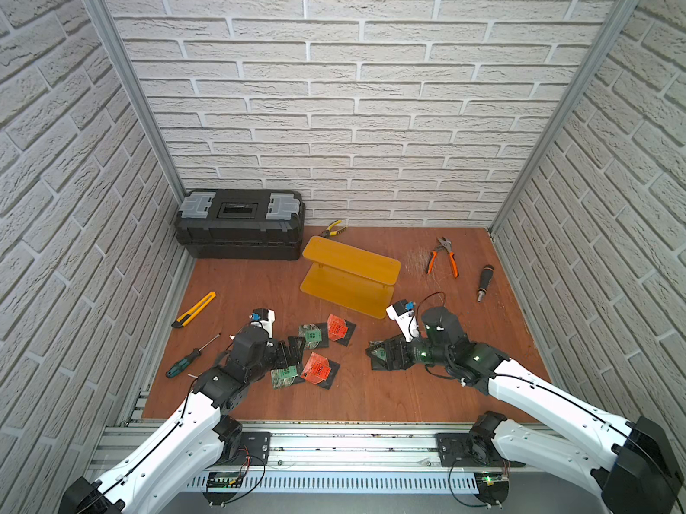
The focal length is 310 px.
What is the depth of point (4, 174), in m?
0.518
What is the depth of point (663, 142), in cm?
62.9
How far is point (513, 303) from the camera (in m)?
1.025
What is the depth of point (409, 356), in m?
0.690
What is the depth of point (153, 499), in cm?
49.3
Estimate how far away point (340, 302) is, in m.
1.006
